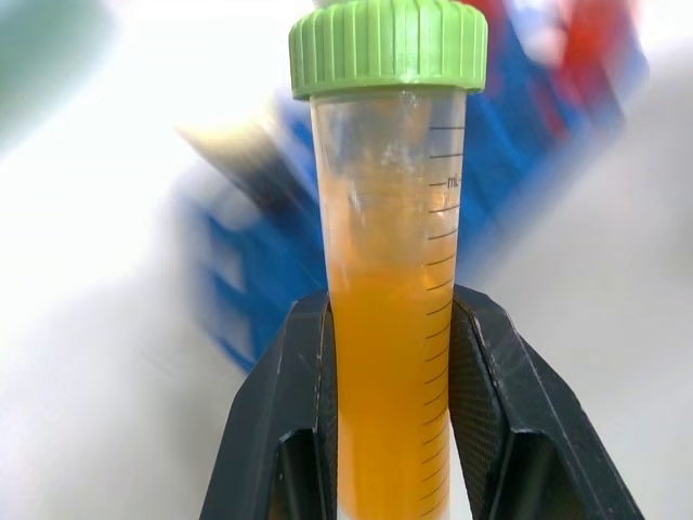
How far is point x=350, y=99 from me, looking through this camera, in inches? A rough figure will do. 3 in
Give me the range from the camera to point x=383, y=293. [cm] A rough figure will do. 8 cm
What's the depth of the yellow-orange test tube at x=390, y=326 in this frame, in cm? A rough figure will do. 8 cm
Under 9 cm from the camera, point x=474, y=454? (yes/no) yes
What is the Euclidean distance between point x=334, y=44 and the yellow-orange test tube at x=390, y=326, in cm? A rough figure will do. 5 cm
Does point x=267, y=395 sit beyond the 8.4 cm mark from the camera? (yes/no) no
